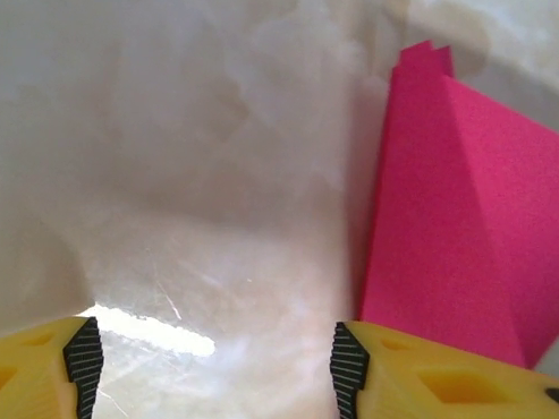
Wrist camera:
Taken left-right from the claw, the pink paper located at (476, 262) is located 7 centimeters right.
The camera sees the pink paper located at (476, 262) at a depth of 11 centimeters.
